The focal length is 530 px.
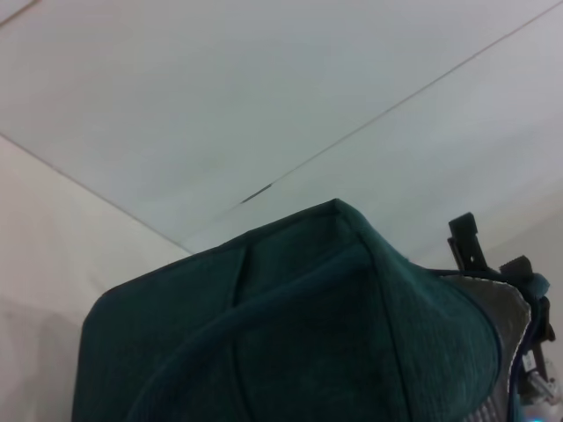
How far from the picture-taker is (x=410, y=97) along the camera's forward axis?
67.5 cm

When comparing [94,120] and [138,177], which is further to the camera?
[138,177]

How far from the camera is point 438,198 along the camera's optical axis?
40.74 inches

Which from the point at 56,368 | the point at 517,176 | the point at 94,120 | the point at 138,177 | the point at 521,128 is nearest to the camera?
the point at 56,368

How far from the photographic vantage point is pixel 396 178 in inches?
33.95

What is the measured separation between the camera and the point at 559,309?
1.586 meters

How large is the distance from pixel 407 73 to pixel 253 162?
0.679ft

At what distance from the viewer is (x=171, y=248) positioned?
689 millimetres

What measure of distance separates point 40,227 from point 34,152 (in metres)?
0.087

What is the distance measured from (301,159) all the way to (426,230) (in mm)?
591

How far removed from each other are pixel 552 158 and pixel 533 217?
17.31 inches

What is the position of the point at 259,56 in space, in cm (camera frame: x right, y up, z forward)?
(-1.4, 14.4, 49.4)

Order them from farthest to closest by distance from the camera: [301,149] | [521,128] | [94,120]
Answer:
1. [521,128]
2. [301,149]
3. [94,120]

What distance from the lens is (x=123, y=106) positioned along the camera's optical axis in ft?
1.539

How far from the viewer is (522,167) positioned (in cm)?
110.7

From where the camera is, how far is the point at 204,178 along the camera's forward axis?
0.615 metres

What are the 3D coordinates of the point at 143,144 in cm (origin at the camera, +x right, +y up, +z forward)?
(-12.8, 6.7, 52.1)

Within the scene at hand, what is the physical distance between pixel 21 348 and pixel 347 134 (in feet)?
1.550

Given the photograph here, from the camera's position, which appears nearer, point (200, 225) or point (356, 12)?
point (356, 12)

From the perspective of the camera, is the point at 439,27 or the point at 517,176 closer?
the point at 439,27

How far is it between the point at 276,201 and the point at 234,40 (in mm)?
311

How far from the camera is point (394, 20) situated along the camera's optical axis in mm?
539

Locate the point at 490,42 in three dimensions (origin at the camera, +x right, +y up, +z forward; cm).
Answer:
(25.9, 20.7, 65.4)
